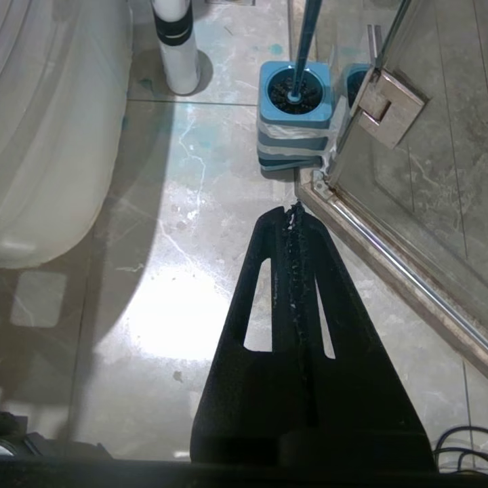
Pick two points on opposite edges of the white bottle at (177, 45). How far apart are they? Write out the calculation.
True size ≈ 5.4 cm
Endpoints: (160, 48), (195, 43)
Apparent size = √((195 − 160)² + (48 − 43)²) = 35 px
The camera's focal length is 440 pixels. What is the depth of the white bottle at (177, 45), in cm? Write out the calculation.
Depth = focal length × true size / apparent size = 440 × 5.4 / 35 = 67.9 cm
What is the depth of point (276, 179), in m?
0.728
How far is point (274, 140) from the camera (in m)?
0.604
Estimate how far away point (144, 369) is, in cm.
63.9
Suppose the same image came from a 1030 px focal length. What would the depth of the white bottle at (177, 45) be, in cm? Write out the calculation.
Depth = focal length × true size / apparent size = 1030 × 5.4 / 35 = 158.9 cm
